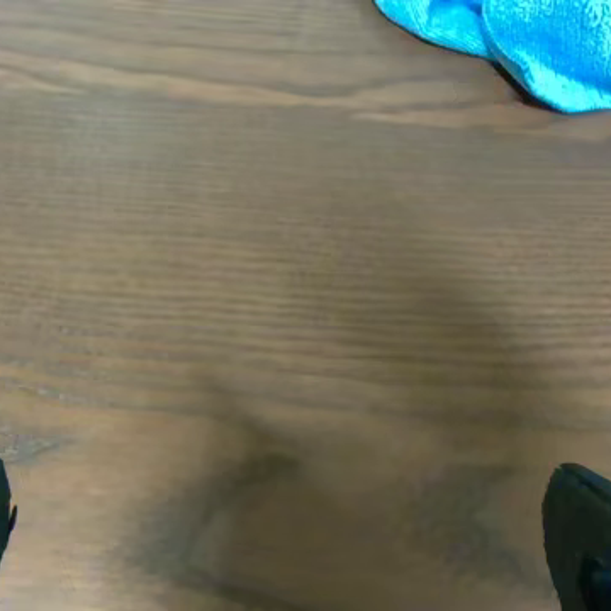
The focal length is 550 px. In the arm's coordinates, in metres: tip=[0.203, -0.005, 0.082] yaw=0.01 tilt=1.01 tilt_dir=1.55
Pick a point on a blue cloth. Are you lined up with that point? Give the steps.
Blue cloth: pixel (599, 53)
Where the gripper would land, going straight down: (252, 576)
Error right in the picture ≈ 0.174 m
Error up in the picture ≈ 0.247 m
Picture right, in the arm's axes = (cos(yaw), sin(yaw)) = (cos(0.01), sin(0.01)) = (1.000, 0.010)
Picture up, in the arm's axes = (-sin(yaw), cos(yaw)) = (-0.010, 1.000)
Move = error right × picture right + error up × picture up = 0.174 × (1.000, 0.010) + 0.247 × (-0.010, 1.000) = (0.172, 0.249) m
Target = tip + move = (0.203, -0.005) + (0.172, 0.249) = (0.375, 0.244) m
Distance to move = √(0.172² + 0.249²) = 0.303 m
Lined up (within 0.02 m)? 0.303 ≥ 0.02, so no
